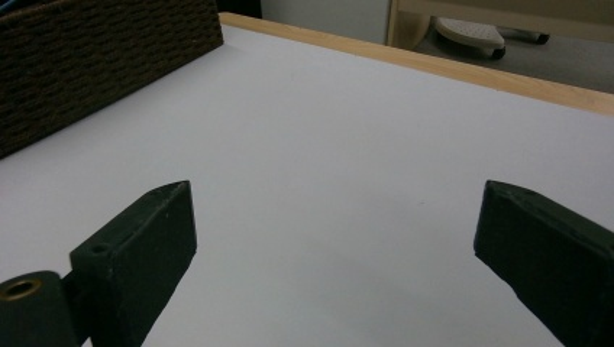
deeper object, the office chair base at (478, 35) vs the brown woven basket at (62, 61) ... office chair base
